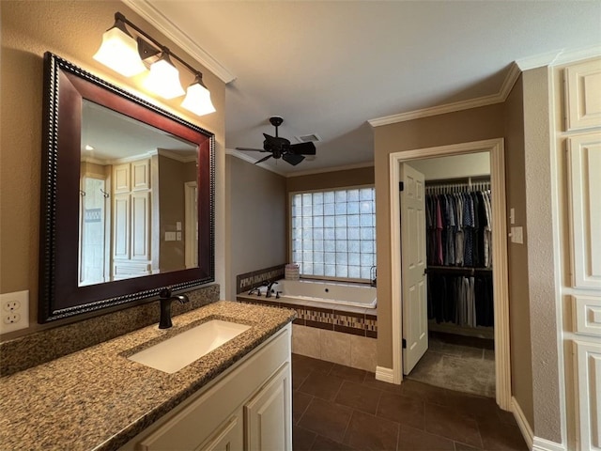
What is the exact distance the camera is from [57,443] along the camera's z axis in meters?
0.53

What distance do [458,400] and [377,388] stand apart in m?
0.63

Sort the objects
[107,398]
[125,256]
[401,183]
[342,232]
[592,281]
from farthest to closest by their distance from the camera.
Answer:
[342,232]
[401,183]
[592,281]
[125,256]
[107,398]

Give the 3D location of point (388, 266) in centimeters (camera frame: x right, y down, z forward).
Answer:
(80, 37, 231)

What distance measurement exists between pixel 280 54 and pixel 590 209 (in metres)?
2.00

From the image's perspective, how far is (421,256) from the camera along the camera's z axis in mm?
2711

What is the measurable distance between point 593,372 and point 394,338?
1183 mm

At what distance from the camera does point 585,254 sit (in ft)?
4.72

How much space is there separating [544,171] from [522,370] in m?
1.33

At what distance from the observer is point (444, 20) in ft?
4.18

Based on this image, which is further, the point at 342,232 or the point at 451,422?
the point at 342,232

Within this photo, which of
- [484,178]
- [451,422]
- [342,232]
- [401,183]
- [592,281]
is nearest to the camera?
[592,281]

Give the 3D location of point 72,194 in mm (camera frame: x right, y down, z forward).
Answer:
(-830, -111, 919)

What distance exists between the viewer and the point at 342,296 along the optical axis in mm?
3713

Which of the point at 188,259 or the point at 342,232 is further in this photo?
the point at 342,232

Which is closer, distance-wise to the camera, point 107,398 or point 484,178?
point 107,398

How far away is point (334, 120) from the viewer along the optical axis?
242cm

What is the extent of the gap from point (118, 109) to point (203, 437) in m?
1.31

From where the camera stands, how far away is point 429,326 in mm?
3512

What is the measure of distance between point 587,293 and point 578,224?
1.31 ft

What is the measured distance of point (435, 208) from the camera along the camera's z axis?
3.35 m

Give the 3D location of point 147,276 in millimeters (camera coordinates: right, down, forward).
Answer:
(-725, 243, 1198)

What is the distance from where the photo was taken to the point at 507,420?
1.83 m
